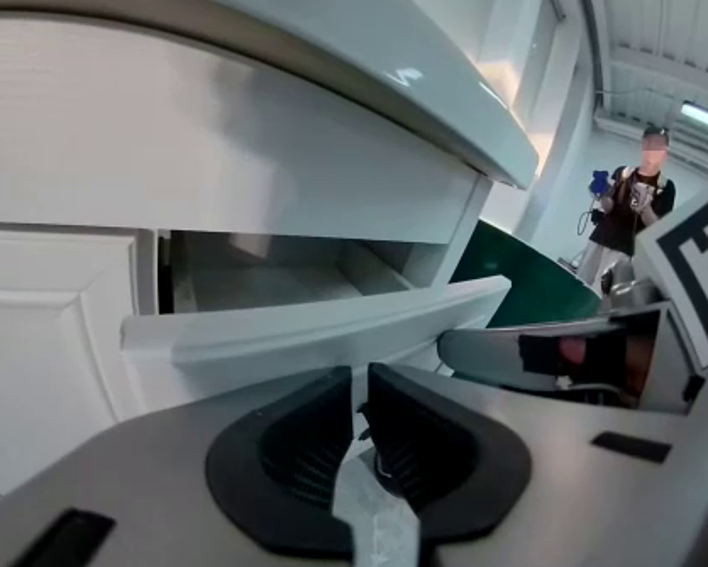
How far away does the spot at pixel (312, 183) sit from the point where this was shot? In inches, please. 5.6 inches.
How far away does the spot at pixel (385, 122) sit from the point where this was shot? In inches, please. 5.7 inches.
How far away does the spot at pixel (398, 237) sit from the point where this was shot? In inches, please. 8.8 inches.
